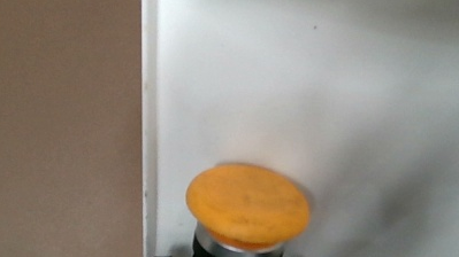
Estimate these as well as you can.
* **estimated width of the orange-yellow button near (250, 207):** 1.3 in
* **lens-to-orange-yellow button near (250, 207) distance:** 4.9 in
